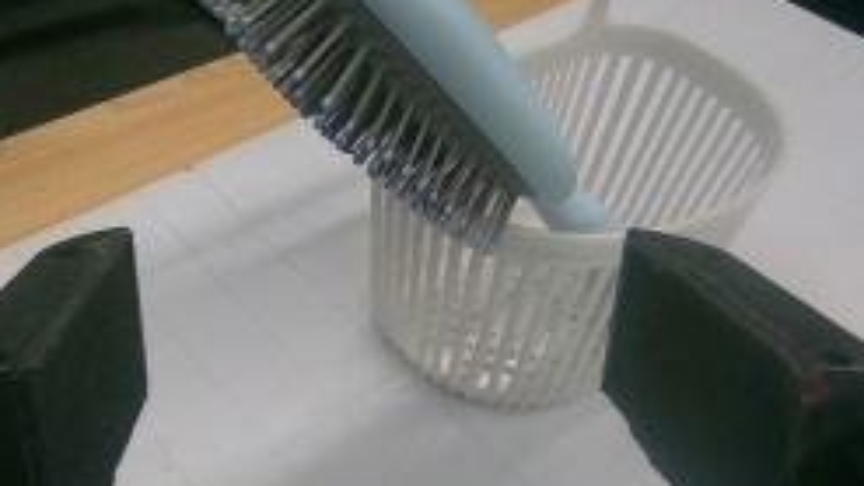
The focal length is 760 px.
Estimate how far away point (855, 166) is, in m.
0.394
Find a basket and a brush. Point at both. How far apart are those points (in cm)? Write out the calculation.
Basket: at (491, 319), depth ≈ 24.3 cm
Brush: at (337, 5), depth ≈ 15.4 cm
Difference in the image plane ≈ 7.9 cm
Depth difference = 24.3 - 15.4 = 8.9 cm
Straight-line distance = sqrt(difference in the image plane^2 + depth difference^2) = sqrt(7.9^2 + 8.9^2) = 11.9 cm
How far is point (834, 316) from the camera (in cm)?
32.6
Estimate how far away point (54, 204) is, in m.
0.373
